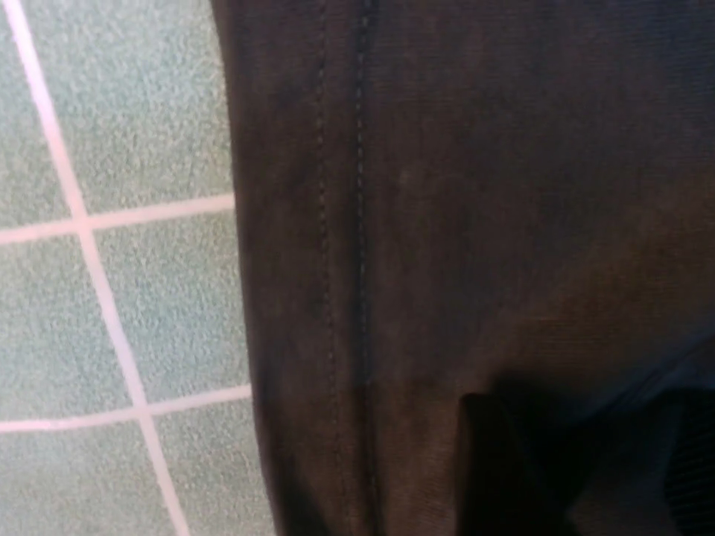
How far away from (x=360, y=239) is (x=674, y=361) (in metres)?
0.06

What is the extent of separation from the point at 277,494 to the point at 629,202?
0.09 meters

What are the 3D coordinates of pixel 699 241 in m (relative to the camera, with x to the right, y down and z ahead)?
(0.059, -0.005, 0.119)

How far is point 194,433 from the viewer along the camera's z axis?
13.7 centimetres

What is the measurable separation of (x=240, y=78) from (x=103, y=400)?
7.0cm

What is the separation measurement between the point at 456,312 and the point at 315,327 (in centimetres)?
2.6

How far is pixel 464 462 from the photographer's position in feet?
0.39

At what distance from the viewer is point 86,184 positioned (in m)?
0.12

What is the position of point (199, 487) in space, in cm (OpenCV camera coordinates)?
(-3.4, 4.7, 14.3)

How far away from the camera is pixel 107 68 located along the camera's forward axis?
0.351 feet

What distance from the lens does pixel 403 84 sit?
0.11 m

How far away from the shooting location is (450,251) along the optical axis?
0.12 meters

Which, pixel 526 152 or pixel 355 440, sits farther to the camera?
pixel 355 440

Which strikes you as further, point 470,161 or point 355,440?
point 355,440

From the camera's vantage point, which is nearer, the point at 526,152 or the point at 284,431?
the point at 526,152

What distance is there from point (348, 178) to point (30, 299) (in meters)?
0.06

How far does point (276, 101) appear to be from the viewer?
0.359 feet

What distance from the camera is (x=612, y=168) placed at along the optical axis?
4.53 inches

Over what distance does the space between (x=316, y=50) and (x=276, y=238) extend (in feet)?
0.11

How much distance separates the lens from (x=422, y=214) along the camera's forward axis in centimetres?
11.8

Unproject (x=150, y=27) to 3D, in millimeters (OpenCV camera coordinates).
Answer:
(-32, -37, 105)
